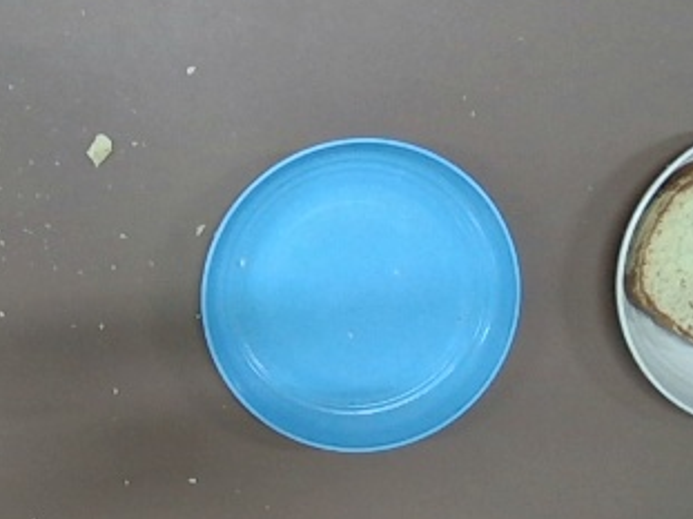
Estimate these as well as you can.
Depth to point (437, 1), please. about 545mm
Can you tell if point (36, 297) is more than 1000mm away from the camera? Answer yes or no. no
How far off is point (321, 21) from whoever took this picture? about 535mm
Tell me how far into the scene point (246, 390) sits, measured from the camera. about 548mm
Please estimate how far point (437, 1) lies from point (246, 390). about 272mm
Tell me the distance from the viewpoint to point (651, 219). about 567mm
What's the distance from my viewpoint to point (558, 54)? about 564mm
